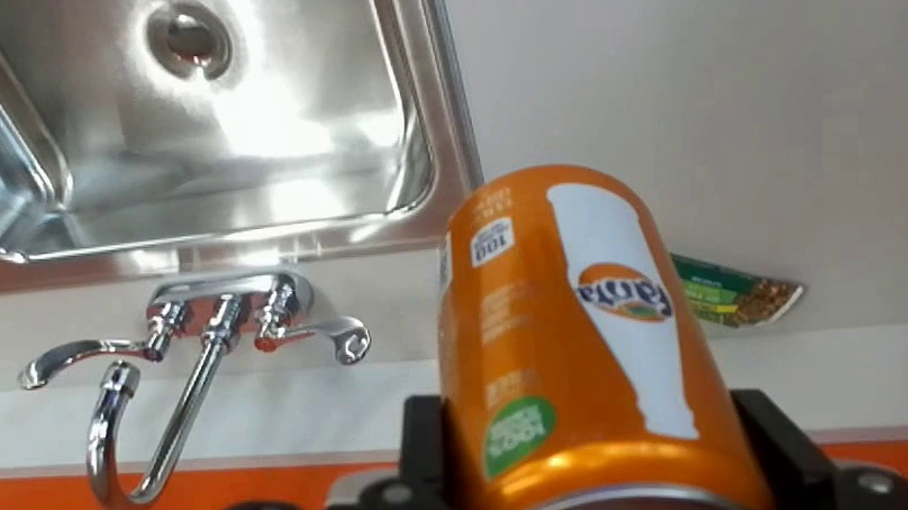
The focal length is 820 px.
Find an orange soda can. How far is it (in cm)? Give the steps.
Location: (607, 348)
Opposite edges: (454, 471), (714, 363)
Size in the image = √((714 − 454)² + (471 − 363)²) = 282 px
True size ≈ 5.2 cm
Depth = focal length × true size ÷ size in the image = 820 × 5.2 ÷ 282 = 15.1 cm
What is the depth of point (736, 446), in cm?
13.5
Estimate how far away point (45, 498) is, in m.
0.748
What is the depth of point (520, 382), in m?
0.144
